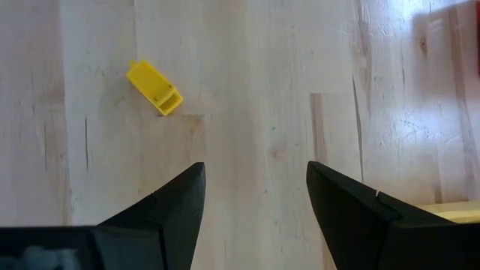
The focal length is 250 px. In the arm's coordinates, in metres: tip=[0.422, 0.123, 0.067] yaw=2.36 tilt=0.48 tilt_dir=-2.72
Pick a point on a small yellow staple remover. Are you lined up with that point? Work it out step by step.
Small yellow staple remover: at (153, 88)
Spot straight below the gripper: (234, 167)
Gap right in the picture ≈ -0.056 m
Gap up in the picture ≈ 0.050 m
Picture right, in the arm's axes = (cos(yaw), sin(yaw)) = (cos(2.36), sin(2.36)) = (-0.710, 0.704)
Picture up, in the arm's axes = (-sin(yaw), cos(yaw)) = (-0.704, -0.710)
Move = gap right × picture right + gap up × picture up = -0.056 × (-0.710, 0.704) + 0.050 × (-0.704, -0.710) = (0.005, -0.075) m
Goal = tip + move = (0.422, 0.123) + (0.005, -0.075) = (0.427, 0.048) m
Length of the move = √(0.005² + (-0.075)²) = 0.075 m
Lined up (within 0.02 m)? 0.075 ≥ 0.02, so no
